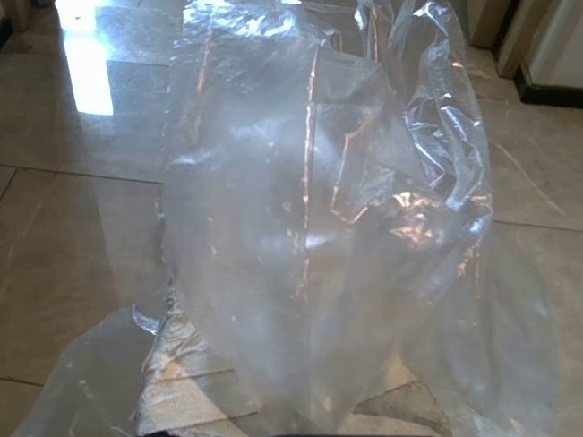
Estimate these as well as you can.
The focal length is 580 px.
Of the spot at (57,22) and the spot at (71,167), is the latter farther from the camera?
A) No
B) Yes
A)
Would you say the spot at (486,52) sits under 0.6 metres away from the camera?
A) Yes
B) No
B)
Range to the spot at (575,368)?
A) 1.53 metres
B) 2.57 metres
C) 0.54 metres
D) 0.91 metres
D)
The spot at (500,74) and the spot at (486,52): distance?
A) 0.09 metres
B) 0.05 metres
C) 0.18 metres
A)
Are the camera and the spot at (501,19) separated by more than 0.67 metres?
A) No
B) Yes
B)
